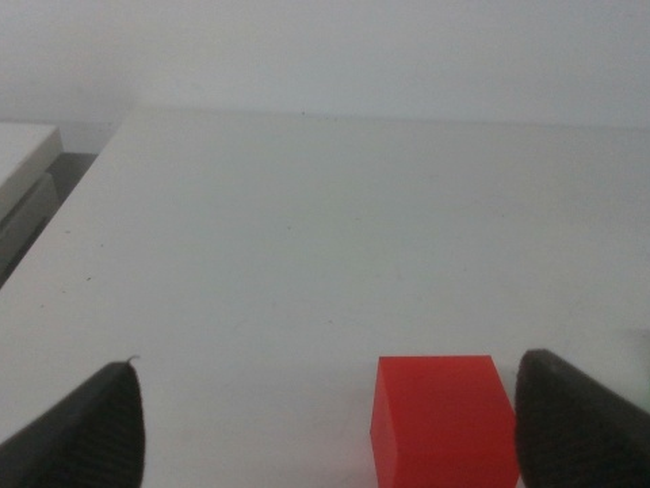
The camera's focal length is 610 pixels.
[request] How far off is the point at (x=513, y=140) from the point at (x=354, y=58)? I need it in centimetres. Leave out the unit.
[reply] 17.0
[request] Who is nearer to the camera, the point at (x=92, y=370) or the point at (x=354, y=58)?
[reply] point at (x=92, y=370)
[request] depth of the point at (x=480, y=380)
I need it in centimetres. Leave out the unit.
[reply] 25.4
[request] Checking: how far is the point at (x=513, y=140) from my camera right now? I need it in centimetres. Leave out the unit.
[reply] 58.5
[request] Which is more close to camera, the point at (x=398, y=117) or the point at (x=612, y=359)?
[reply] point at (x=612, y=359)
[request] Please tell me the depth of the point at (x=447, y=86) as seen from the camera. I need it in centimetres. Leave out the unit.
[reply] 60.5
